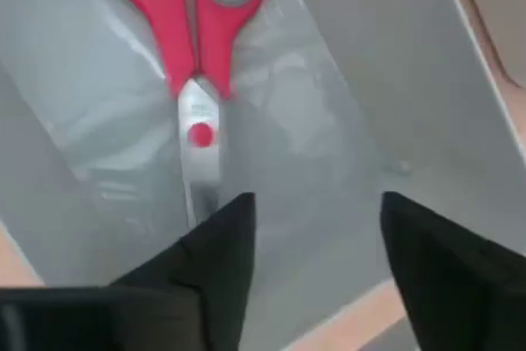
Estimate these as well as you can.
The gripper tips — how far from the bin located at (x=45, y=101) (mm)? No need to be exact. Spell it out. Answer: One hundred twenty millimetres
